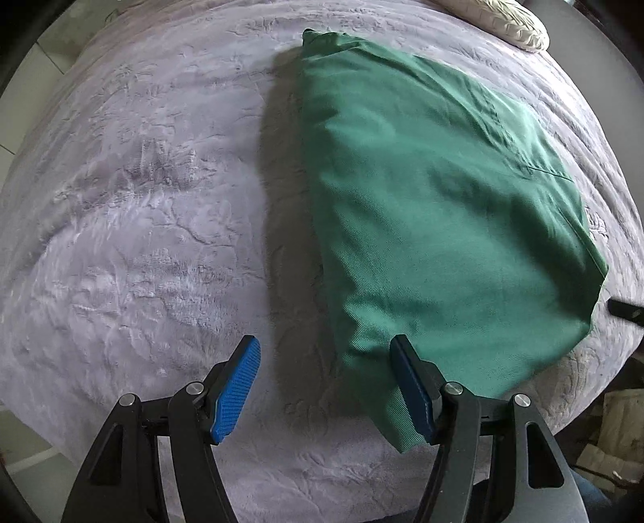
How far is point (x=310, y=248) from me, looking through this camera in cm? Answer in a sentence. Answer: From where the picture was taken, point (x=310, y=248) is about 17.2 cm away.
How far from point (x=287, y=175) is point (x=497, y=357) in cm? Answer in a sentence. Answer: Measured point to point, point (x=497, y=357) and point (x=287, y=175) are 20.2 cm apart.
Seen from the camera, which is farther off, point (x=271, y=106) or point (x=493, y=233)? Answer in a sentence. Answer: In this photo, of point (x=271, y=106) and point (x=493, y=233), the more distant one is point (x=271, y=106).
